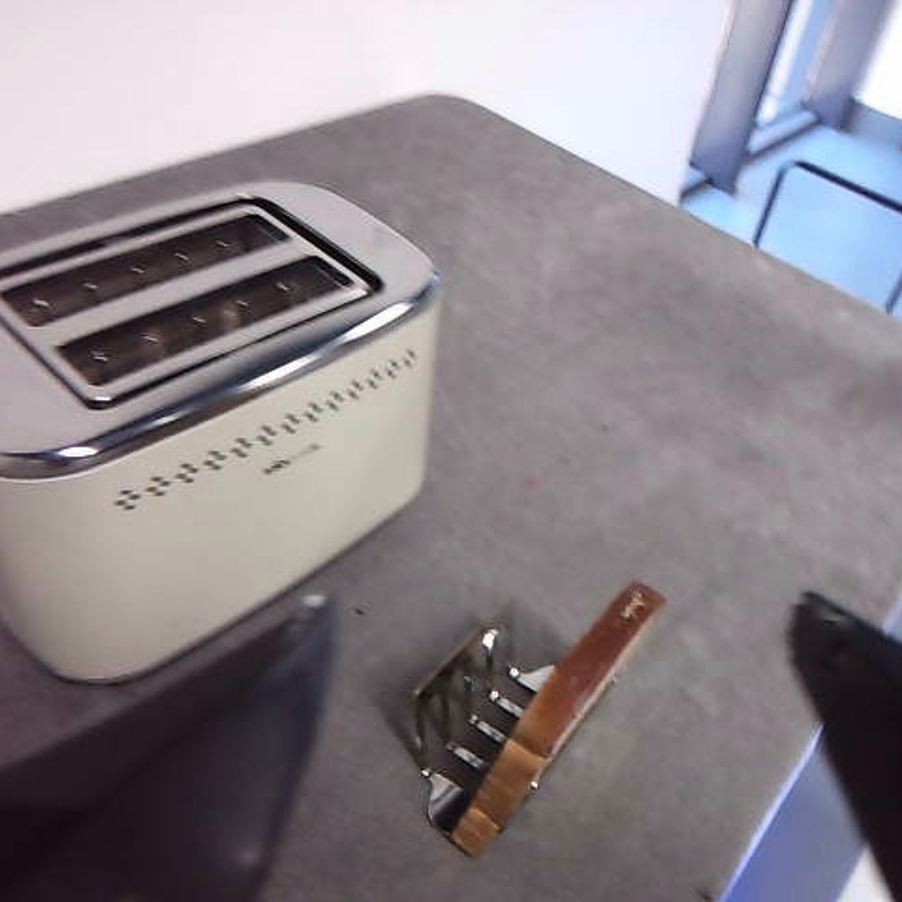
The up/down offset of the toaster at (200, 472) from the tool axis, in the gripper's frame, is 7 centimeters down.
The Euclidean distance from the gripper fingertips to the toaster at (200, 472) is 30 centimeters.
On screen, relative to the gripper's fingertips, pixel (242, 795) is lower.
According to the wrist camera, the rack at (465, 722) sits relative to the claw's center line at 24 centimeters down.
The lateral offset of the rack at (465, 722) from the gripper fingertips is 6 centimeters left.
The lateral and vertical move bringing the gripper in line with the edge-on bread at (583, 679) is 1 centimeter right and 14 centimeters down.
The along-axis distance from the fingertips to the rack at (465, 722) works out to 28 centimeters.
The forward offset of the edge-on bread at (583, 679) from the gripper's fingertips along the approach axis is 18 centimeters.
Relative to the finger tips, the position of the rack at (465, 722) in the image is lower.
